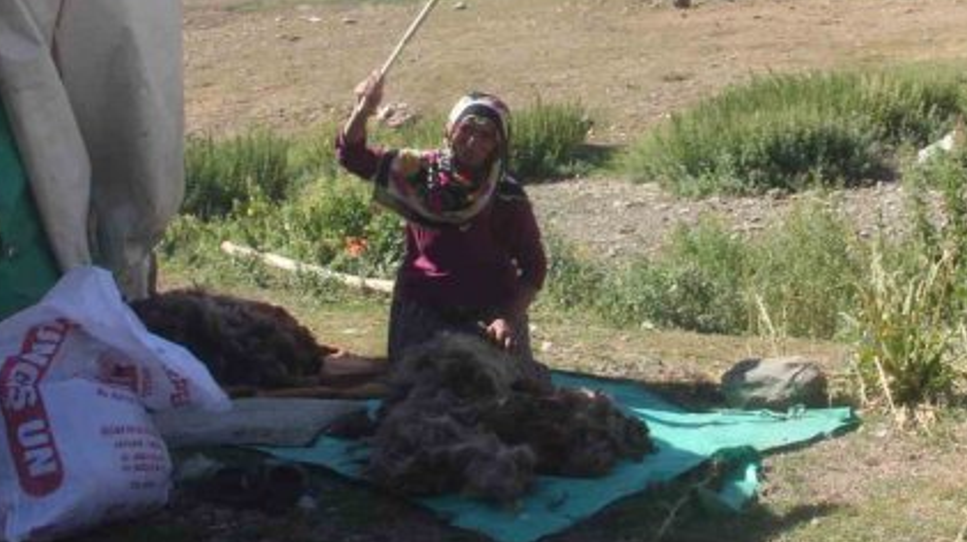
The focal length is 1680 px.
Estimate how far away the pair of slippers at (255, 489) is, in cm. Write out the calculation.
Endpoints: (203, 485), (307, 489)
Physical size ≈ 27.9 cm
Size in pixels = √((307 − 203)² + (489 − 485)²) = 104 px
Distance = focal length × physical size / size in pixels = 1680 × 27.9 / 104 = 450.7 cm
